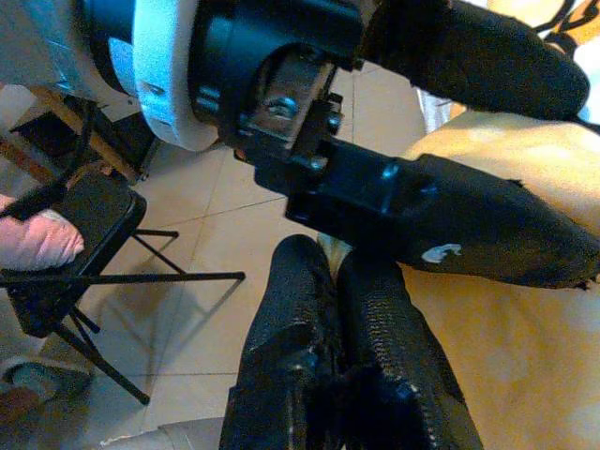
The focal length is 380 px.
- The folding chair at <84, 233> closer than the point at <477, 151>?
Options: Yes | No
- No
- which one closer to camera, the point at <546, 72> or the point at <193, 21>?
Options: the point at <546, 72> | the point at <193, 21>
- the point at <193, 21>
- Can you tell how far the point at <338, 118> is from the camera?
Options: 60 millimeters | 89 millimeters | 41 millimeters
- 89 millimeters
